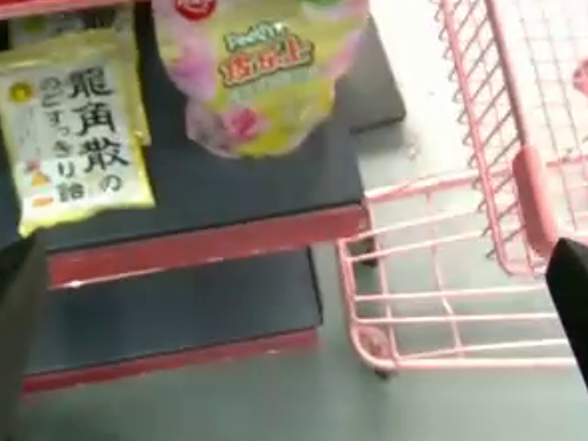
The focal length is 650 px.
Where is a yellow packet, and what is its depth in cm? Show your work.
Pixel: (62, 80)
Edges: (52, 36), (91, 213)
Size in the image = √((91 − 52)² + (213 − 36)²) = 181 px
Real size ≈ 18.3 cm
Depth = focal length × real size ÷ size in the image = 650 × 18.3 ÷ 181 = 65.7 cm
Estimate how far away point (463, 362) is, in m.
1.004
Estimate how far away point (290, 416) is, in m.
1.092
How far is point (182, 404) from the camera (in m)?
1.093
